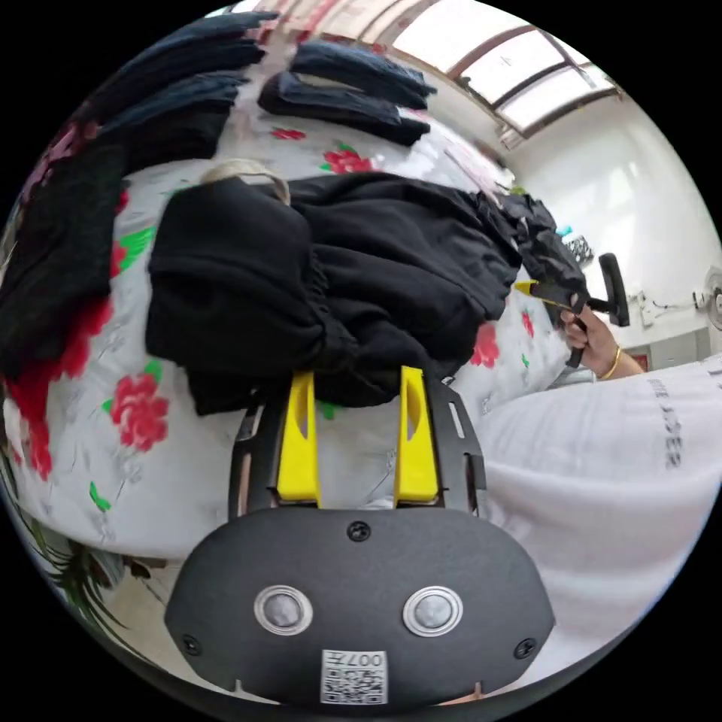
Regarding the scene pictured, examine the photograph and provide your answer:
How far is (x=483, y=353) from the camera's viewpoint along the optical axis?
345mm

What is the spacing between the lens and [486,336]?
0.36 metres

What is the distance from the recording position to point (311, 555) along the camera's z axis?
0.04 meters

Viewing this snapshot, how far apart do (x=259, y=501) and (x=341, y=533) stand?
0.102 feet

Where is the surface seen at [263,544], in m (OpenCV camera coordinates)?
(-0.026, 0.046, 0.040)

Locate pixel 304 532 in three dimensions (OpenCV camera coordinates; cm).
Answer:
(-1.5, 4.3, 4.4)

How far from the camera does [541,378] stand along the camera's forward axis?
1.576ft

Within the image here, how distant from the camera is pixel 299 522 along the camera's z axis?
0.05m

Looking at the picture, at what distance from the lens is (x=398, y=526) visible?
46mm

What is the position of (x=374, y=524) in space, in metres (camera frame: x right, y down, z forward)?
(0.003, 0.041, 0.047)

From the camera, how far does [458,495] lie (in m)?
0.06

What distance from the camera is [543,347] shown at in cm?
51.1

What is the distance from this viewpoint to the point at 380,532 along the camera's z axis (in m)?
0.04
